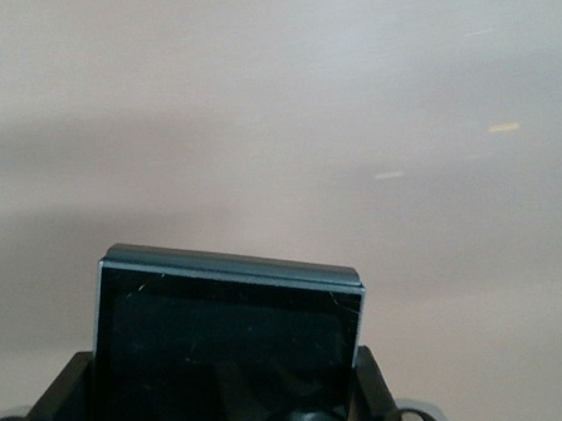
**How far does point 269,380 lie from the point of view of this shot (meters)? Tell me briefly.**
From where the picture was taken, point 269,380 is about 0.137 m away.

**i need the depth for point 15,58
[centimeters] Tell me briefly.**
From the viewpoint of this photo, point 15,58 is 26.0 cm away.

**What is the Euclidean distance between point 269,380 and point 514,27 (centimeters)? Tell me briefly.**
The actual distance between point 269,380 and point 514,27 is close to 27.6 cm.

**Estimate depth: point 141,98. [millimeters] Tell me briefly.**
Point 141,98 is at a depth of 278 mm.

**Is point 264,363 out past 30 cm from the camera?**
no

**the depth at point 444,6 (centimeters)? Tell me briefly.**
From the viewpoint of this photo, point 444,6 is 29.4 cm away.

